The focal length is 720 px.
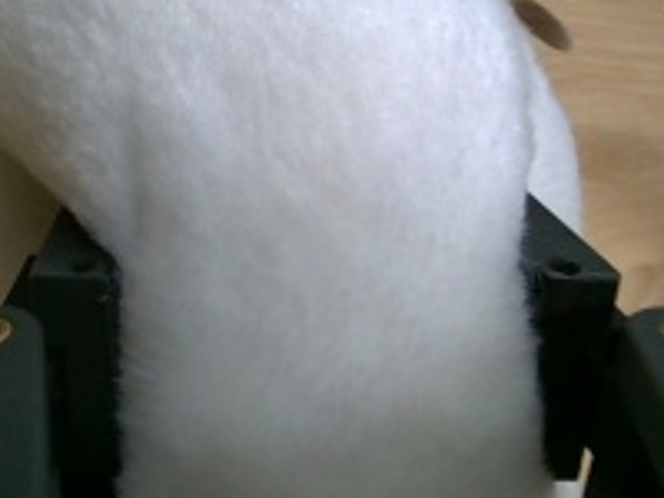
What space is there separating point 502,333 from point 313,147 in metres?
0.028

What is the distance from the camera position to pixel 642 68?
20.54 inches

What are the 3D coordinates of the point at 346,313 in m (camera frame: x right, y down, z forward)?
(0.001, 0.007, 0.076)

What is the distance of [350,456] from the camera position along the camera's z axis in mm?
76

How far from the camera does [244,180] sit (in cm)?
7.4

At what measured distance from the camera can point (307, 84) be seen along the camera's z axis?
0.245 ft

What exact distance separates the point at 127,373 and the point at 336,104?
0.036 m

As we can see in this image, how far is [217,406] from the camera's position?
2.95 inches

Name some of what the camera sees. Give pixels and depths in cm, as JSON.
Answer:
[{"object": "plush", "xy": [293, 187], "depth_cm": 7.4}]

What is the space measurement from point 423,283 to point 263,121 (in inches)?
0.93

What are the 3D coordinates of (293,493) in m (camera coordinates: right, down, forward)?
(-0.004, 0.025, 0.076)

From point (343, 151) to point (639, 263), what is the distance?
31.9 cm

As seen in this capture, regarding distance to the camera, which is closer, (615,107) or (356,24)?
(356,24)

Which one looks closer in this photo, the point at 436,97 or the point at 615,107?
the point at 436,97

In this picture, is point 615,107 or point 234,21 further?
point 615,107

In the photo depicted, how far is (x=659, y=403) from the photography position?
0.067m

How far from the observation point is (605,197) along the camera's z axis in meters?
0.382

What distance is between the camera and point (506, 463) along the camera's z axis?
3.23 inches
